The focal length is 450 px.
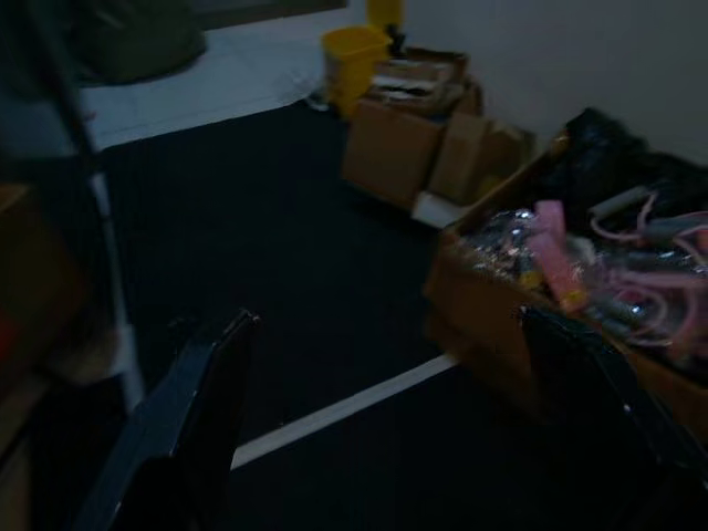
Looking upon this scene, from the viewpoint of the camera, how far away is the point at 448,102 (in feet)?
3.60

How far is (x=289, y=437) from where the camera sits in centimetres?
83.2

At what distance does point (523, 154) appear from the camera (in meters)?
1.09

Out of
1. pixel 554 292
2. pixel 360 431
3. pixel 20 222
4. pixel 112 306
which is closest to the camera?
pixel 20 222

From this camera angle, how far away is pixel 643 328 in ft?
2.07

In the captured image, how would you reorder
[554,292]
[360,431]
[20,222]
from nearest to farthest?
[20,222], [554,292], [360,431]

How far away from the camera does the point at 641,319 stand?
0.64 metres

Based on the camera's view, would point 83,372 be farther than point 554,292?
Yes

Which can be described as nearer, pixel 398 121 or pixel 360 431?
pixel 360 431

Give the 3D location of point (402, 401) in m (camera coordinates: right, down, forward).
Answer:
(0.082, 0.265, 0.875)

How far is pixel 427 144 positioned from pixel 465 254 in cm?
44.7

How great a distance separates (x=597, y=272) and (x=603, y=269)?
0.64 inches

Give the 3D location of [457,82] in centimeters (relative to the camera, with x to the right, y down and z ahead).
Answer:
(24.6, -45.5, 113.8)

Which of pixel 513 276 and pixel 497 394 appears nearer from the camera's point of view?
pixel 513 276

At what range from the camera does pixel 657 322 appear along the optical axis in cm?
62.6

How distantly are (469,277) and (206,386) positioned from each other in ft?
2.26

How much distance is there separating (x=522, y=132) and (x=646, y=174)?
0.35m

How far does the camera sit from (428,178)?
3.703 ft

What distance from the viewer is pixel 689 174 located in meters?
0.81

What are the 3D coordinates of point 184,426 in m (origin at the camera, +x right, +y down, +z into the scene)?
(-0.026, 0.024, 0.068)

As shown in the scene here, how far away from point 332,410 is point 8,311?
21.71 inches

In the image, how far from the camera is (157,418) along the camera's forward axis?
0.07m

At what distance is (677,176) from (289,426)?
83.7cm
